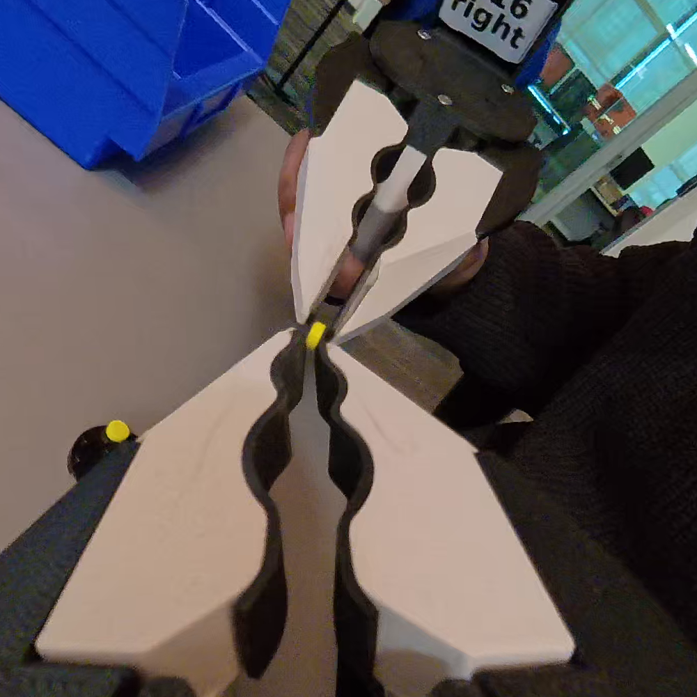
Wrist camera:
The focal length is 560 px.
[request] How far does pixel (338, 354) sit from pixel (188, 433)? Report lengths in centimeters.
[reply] 4.1 cm
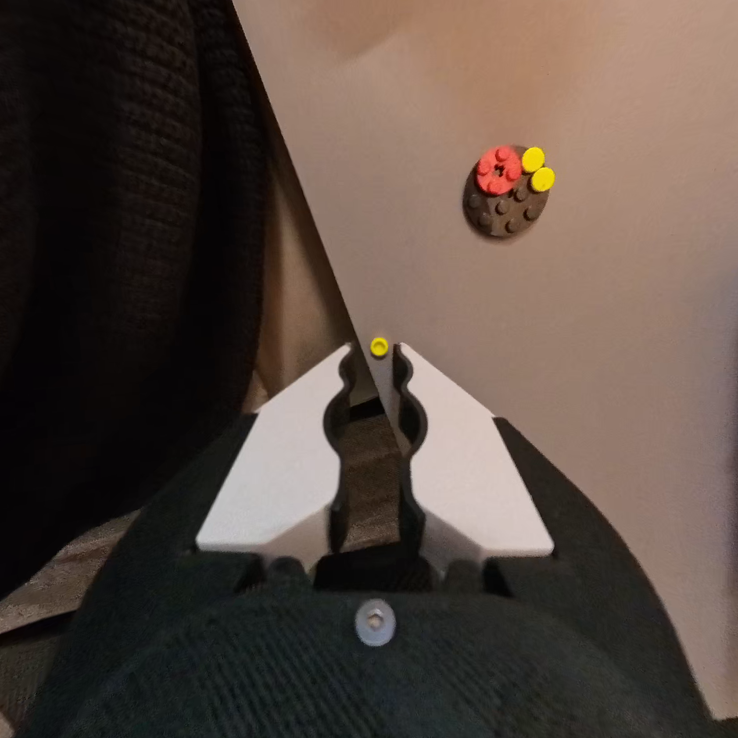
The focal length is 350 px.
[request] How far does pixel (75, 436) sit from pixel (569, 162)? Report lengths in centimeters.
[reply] 21.4 cm
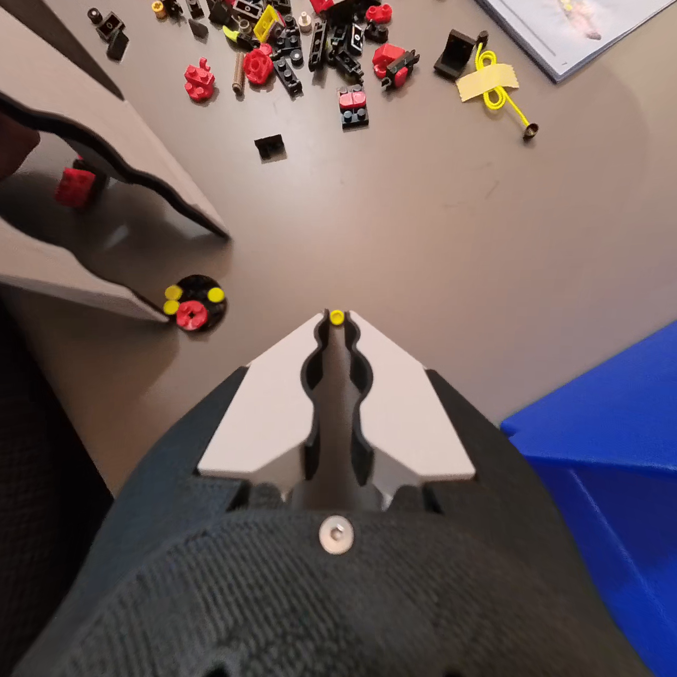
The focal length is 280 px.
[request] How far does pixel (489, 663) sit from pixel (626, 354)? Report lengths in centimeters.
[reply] 16.4 cm
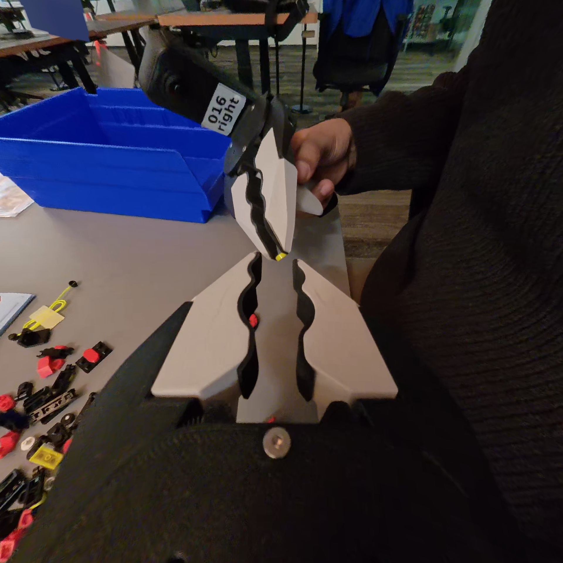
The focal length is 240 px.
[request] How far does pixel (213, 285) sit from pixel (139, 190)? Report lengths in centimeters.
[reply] 26.6 cm
